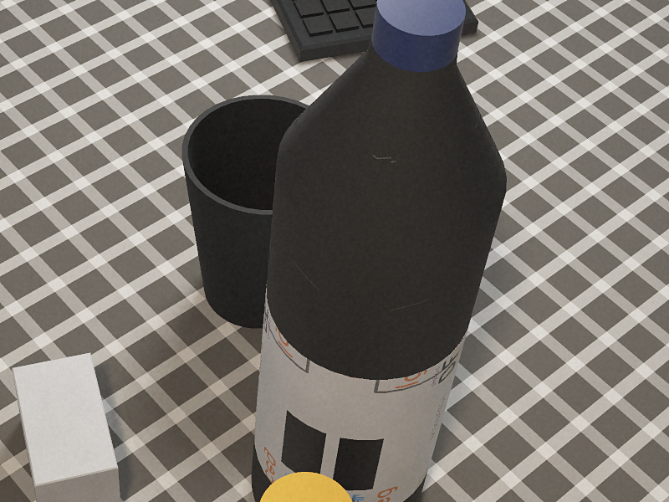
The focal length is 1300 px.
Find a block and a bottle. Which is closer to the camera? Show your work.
Block: pixel (66, 432), depth ≈ 62.0 cm
Bottle: pixel (375, 261), depth ≈ 47.0 cm
Comparison: 47.0 < 62.0
Answer: bottle
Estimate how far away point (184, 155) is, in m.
0.658
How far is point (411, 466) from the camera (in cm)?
59.7
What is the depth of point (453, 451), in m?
0.690
